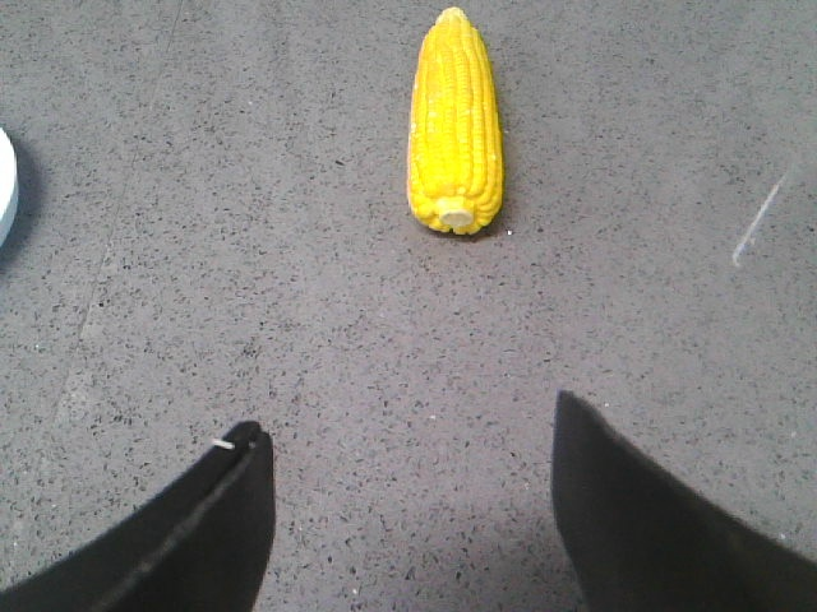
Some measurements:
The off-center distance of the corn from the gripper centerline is 0.8 inches right.
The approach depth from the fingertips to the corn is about 9.3 inches.
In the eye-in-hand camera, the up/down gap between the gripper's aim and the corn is 1.2 inches up.
